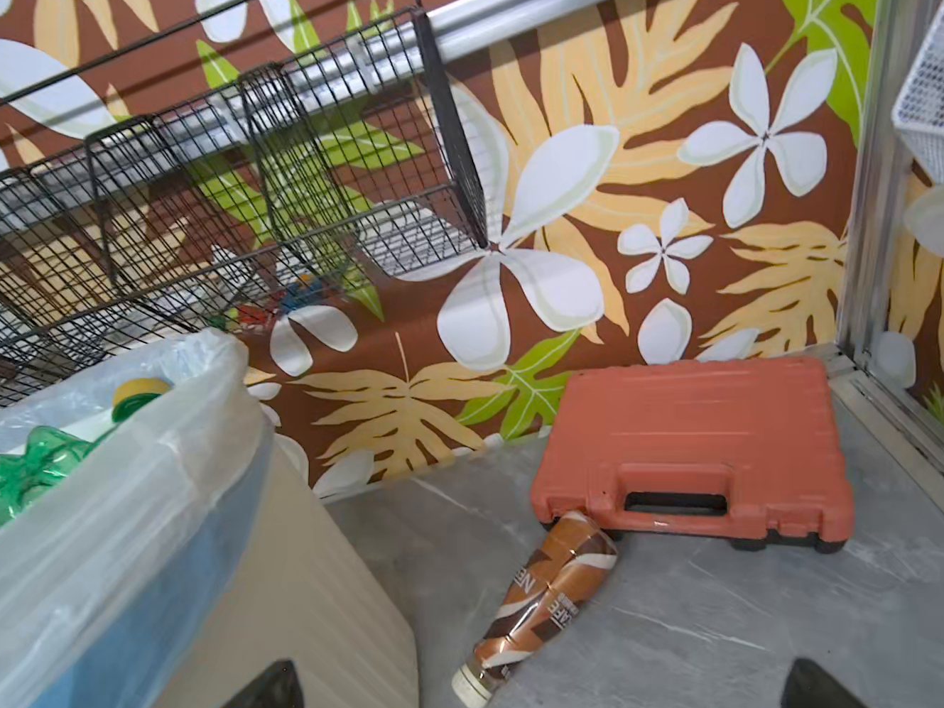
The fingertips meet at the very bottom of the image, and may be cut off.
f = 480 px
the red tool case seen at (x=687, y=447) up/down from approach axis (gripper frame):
Down: 13.4 centimeters
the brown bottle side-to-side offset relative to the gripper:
Right: 1.7 centimeters
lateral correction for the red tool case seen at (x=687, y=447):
Right: 14.0 centimeters
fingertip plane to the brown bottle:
22.1 centimeters
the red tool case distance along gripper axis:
31.2 centimeters
